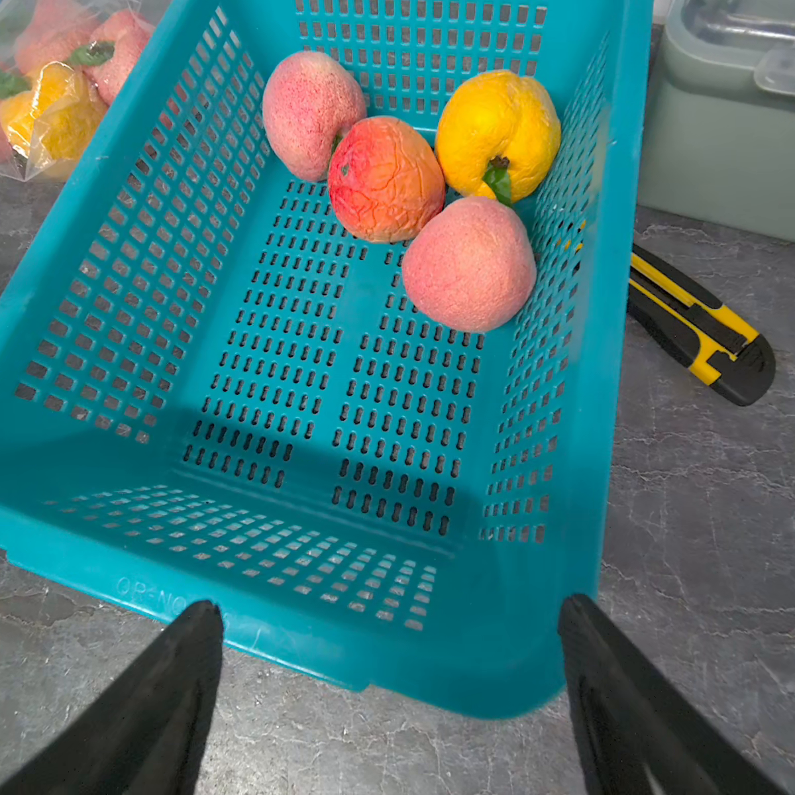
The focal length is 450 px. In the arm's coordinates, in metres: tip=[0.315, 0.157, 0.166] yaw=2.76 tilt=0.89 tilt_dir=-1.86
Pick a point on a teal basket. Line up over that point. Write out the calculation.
Teal basket: at (213, 423)
Spot straight below the gripper: (410, 624)
Offset right in the picture ≈ -0.130 m
Offset up in the picture ≈ 0.101 m
Picture right, in the arm's axes = (cos(yaw), sin(yaw)) = (cos(2.76), sin(2.76)) = (-0.928, 0.372)
Picture up, in the arm's axes = (-sin(yaw), cos(yaw)) = (-0.372, -0.928)
Move = offset right × picture right + offset up × picture up = -0.130 × (-0.928, 0.372) + 0.101 × (-0.372, -0.928) = (0.083, -0.142) m
Goal = tip + move = (0.315, 0.157) + (0.083, -0.142) = (0.398, 0.015) m
Length of the move = √(0.083² + (-0.142)²) = 0.164 m
Lined up to begin with (within 0.02 m)? 0.164 ≥ 0.02, so no
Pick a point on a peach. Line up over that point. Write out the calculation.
Peach: at (470, 274)
Spot straight below the gripper: (410, 624)
Offset right in the picture ≈ 0.031 m
Offset up in the picture ≈ 0.148 m
Picture right, in the arm's axes = (cos(yaw), sin(yaw)) = (cos(2.76), sin(2.76)) = (-0.928, 0.372)
Picture up, in the arm's axes = (-sin(yaw), cos(yaw)) = (-0.372, -0.928)
Move = offset right × picture right + offset up × picture up = 0.031 × (-0.928, 0.372) + 0.148 × (-0.372, -0.928) = (-0.084, -0.126) m
Goal = tip + move = (0.315, 0.157) + (-0.084, -0.126) = (0.231, 0.031) m
Length of the move = √((-0.084)² + (-0.126)²) = 0.151 m
Lined up to begin with (within 0.02 m)? 0.151 ≥ 0.02, so no
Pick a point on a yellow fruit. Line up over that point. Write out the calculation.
Yellow fruit: at (500, 125)
Spot straight below the gripper: (410, 624)
Offset right in the picture ≈ 0.055 m
Offset up in the picture ≈ 0.240 m
Picture right, in the arm's axes = (cos(yaw), sin(yaw)) = (cos(2.76), sin(2.76)) = (-0.928, 0.372)
Picture up, in the arm's axes = (-sin(yaw), cos(yaw)) = (-0.372, -0.928)
Move = offset right × picture right + offset up × picture up = 0.055 × (-0.928, 0.372) + 0.240 × (-0.372, -0.928) = (-0.140, -0.202) m
Goal = tip + move = (0.315, 0.157) + (-0.140, -0.202) = (0.175, -0.045) m
Length of the move = √((-0.140)² + (-0.202)²) = 0.246 m
Lined up to begin with (within 0.02 m)? 0.246 ≥ 0.02, so no
